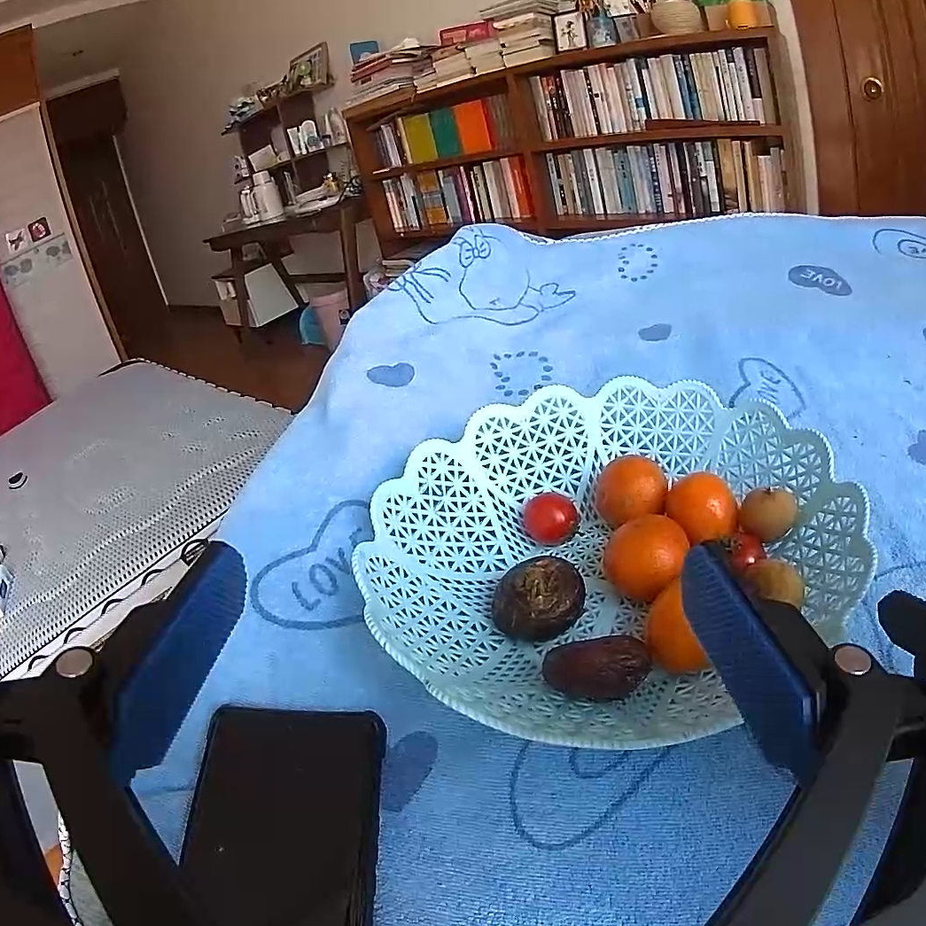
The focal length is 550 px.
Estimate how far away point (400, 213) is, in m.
2.186
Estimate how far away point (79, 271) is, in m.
2.895
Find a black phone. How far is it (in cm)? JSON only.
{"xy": [284, 815], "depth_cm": 15.0}
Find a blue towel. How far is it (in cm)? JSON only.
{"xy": [914, 339], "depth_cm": 33.7}
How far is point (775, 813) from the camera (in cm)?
12.2
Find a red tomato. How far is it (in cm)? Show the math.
Position in the image: (550, 516)
Edges: (525, 531), (574, 507)
Size in pixels = sqrt((574 - 525)^2 + (531 - 507)^2) = 55 px
Physical size ≈ 2.8 cm
Depth = focal length * physical size / size in pixels = 550 * 2.8 / 55 = 28.0 cm
